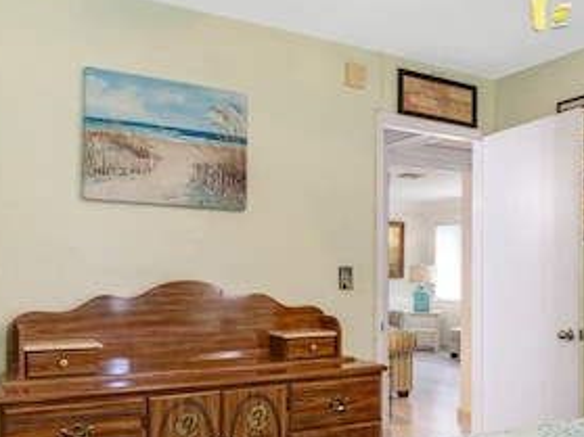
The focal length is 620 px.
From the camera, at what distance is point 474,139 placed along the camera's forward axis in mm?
3875

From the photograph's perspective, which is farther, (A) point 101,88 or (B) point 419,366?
(B) point 419,366

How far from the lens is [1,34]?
2785 millimetres

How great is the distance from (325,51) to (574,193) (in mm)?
1529

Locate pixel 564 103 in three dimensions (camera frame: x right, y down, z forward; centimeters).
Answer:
(158, -65, 355)

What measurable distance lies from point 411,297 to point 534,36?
7.47m

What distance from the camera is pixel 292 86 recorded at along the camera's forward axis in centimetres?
335

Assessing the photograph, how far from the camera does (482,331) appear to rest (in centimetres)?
368

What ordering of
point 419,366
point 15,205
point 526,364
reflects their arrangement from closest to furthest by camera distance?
1. point 15,205
2. point 526,364
3. point 419,366

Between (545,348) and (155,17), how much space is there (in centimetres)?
259

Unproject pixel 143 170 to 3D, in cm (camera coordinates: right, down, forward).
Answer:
(-67, -20, 294)

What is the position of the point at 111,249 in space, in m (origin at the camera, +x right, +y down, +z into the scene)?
(-0.81, 0.16, 2.86)

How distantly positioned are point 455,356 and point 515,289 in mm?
6007

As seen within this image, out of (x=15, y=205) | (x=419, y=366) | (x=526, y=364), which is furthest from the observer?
(x=419, y=366)

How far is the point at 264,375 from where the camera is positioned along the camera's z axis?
2.60 meters

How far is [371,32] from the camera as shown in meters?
3.36

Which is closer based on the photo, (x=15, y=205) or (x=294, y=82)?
(x=15, y=205)

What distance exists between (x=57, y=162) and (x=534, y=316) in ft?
8.32

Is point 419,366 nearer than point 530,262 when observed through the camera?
No

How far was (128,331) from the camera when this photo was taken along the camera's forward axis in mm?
2768

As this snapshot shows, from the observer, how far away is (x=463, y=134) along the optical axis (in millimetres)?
3838

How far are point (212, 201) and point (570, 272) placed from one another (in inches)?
74.2

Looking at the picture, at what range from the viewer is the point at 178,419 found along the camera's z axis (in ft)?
7.80
